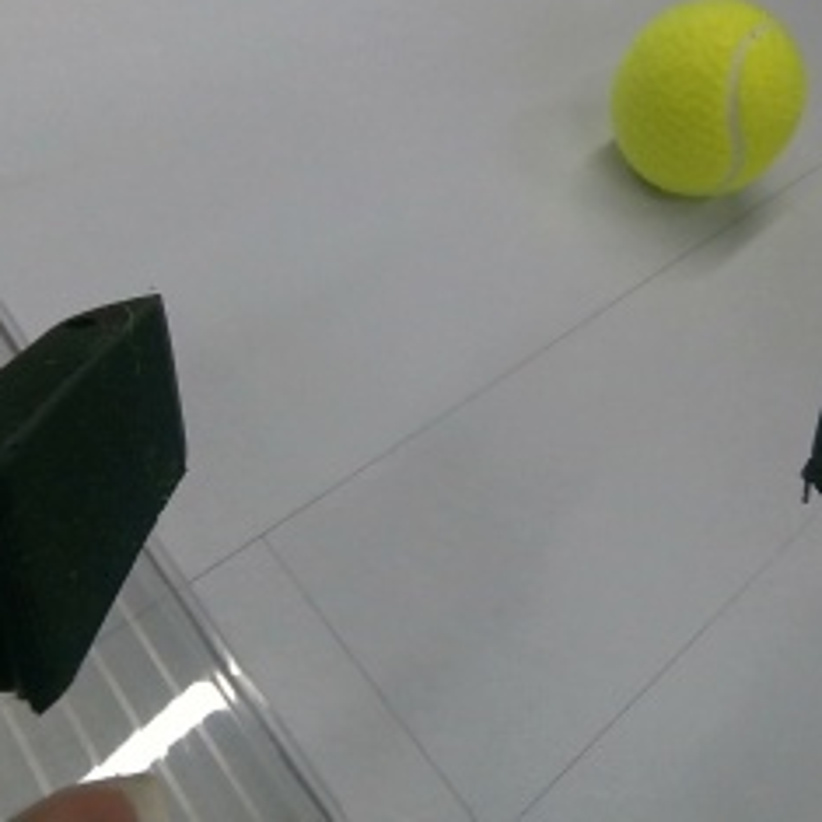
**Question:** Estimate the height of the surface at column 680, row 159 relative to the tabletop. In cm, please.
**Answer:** roughly 2.7 centimetres

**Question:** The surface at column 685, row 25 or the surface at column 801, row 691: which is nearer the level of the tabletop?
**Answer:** the surface at column 801, row 691

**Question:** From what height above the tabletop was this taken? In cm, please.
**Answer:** roughly 18.4 centimetres

